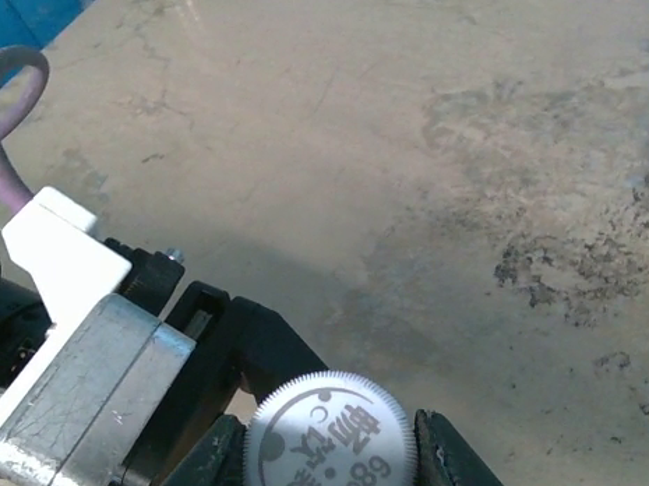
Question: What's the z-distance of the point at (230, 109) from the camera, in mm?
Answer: 527 millimetres

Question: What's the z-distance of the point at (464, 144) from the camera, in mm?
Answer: 447 millimetres

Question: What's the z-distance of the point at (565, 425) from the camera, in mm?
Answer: 318 millimetres

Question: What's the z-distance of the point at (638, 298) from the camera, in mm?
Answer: 351 millimetres

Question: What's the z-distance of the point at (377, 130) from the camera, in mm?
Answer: 475 millimetres

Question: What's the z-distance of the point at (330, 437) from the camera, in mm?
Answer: 88 millimetres

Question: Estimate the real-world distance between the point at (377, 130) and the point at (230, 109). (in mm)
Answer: 148 millimetres

